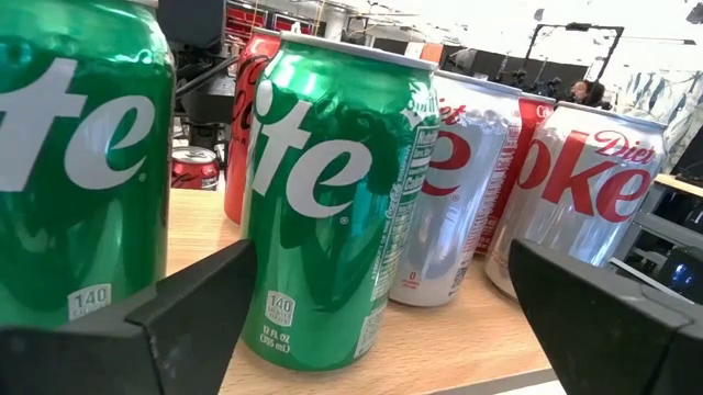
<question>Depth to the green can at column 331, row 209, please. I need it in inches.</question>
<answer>4.5 in</answer>
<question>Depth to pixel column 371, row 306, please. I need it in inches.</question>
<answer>5.6 in</answer>
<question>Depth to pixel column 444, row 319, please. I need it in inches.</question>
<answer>7.9 in</answer>
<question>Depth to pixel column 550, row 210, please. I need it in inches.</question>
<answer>8.1 in</answer>
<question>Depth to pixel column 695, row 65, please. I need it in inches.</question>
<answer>148.6 in</answer>
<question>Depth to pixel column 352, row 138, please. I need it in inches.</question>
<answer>4.1 in</answer>
